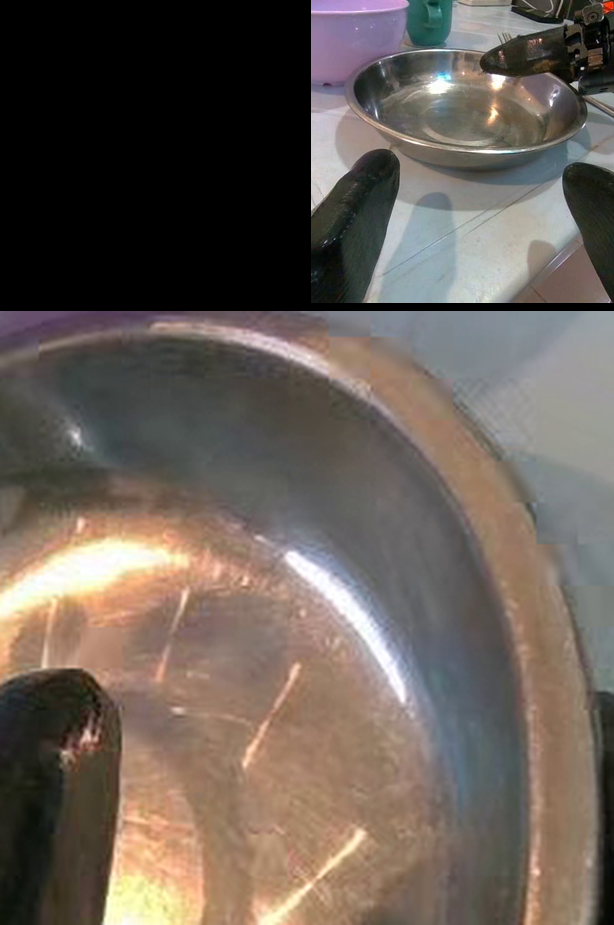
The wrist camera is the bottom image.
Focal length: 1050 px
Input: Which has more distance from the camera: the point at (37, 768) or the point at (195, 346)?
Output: The point at (195, 346).
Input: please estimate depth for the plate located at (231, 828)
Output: 0.132 m.
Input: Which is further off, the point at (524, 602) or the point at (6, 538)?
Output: The point at (6, 538).
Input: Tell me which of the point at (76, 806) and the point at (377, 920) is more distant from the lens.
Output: The point at (377, 920).
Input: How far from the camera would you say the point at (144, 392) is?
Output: 0.146 m.
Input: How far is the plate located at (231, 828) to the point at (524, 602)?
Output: 0.058 m.
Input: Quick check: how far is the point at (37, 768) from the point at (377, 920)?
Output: 0.054 m.
